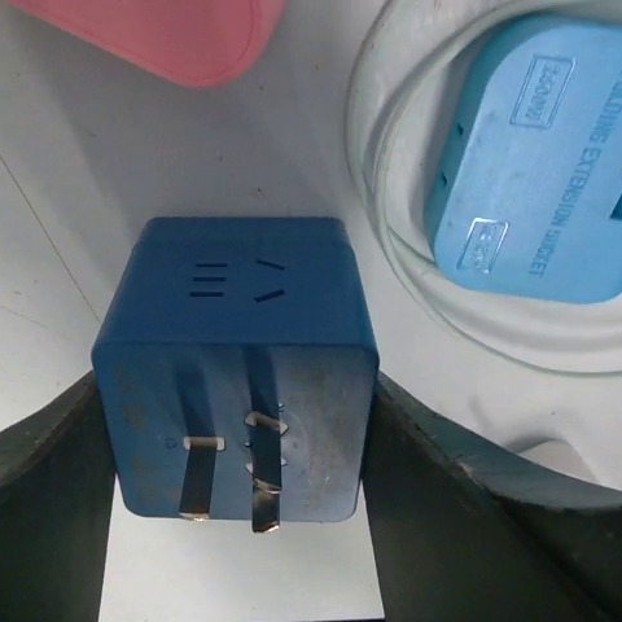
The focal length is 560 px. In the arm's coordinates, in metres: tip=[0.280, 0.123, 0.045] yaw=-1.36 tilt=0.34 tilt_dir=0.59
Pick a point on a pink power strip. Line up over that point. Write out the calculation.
Pink power strip: pixel (193, 39)
Going straight down, the gripper lands at: (239, 377)
Offset right in the image: about -0.009 m
Offset up in the image: about 0.083 m
Image right, in the arm's axes = (cos(yaw), sin(yaw)) = (cos(-1.36), sin(-1.36)) = (0.209, -0.978)
Image up, in the arm's axes = (-sin(yaw), cos(yaw)) = (0.978, 0.209)
Move = offset right * image right + offset up * image up = -0.009 * (0.209, -0.978) + 0.083 * (0.978, 0.209) = (0.079, 0.026) m
Goal = tip + move = (0.280, 0.123) + (0.079, 0.026) = (0.359, 0.149) m
Length of the move = sqrt(0.079^2 + 0.026^2) = 0.083 m
Lined up already (within 0.02 m)? 0.083 >= 0.02, so no
